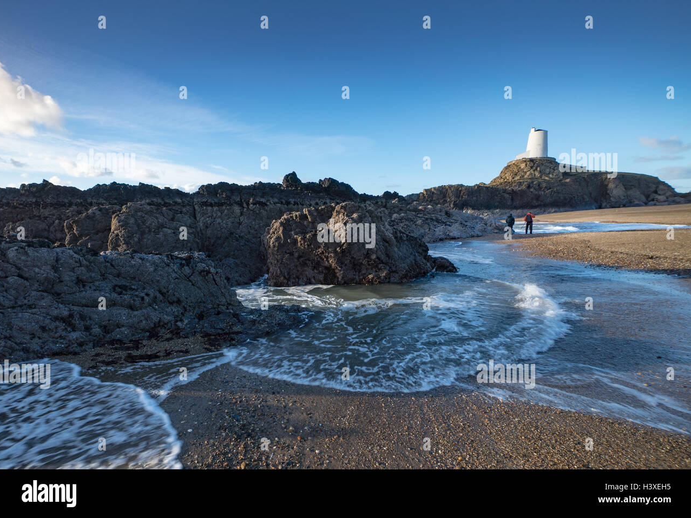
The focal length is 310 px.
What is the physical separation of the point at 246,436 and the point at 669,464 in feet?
14.5

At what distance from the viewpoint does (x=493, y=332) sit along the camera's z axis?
7.07m

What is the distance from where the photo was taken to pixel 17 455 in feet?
11.1

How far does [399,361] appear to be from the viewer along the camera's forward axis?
5.73 meters

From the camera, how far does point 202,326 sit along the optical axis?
7348mm

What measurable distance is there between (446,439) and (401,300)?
6776 millimetres

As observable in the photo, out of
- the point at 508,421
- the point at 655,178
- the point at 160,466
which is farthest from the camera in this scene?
the point at 655,178

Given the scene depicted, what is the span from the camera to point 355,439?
11.6ft

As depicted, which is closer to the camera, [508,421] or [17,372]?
[508,421]

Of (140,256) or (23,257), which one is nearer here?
(23,257)

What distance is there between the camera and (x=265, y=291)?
12.2 metres

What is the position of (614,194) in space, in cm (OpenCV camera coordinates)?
(5844, -1391, 6635)

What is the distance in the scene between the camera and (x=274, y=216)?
1785 cm

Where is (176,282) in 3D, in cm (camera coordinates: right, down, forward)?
(-442, 61, 801)

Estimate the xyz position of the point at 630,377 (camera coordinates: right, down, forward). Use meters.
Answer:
(4.42, 1.84, 4.75)

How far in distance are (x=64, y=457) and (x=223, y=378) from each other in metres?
2.06

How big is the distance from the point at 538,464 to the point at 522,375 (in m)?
2.15

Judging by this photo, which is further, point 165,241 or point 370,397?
point 165,241

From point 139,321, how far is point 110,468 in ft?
14.4

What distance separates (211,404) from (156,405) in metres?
0.77

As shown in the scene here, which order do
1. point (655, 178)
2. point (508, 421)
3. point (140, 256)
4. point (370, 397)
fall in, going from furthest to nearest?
point (655, 178)
point (140, 256)
point (370, 397)
point (508, 421)

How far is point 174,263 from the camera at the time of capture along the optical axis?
8355 millimetres

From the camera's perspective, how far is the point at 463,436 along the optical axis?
354 centimetres
